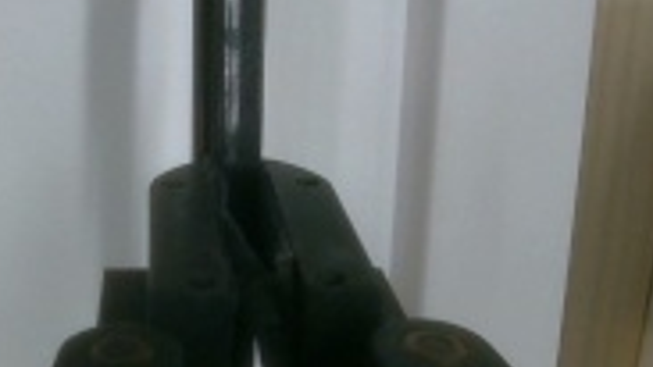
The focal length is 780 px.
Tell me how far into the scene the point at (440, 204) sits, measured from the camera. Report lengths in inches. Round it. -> About 10 in from the camera.
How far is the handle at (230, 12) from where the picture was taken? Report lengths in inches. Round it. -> About 5 in.
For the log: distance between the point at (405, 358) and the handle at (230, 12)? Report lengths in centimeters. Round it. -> That's roughly 6 cm.
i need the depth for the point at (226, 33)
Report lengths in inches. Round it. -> Depth: 5 in.
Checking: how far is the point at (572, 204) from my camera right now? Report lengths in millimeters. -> The camera is 262 mm from the point at (572, 204).
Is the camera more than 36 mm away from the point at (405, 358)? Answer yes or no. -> yes
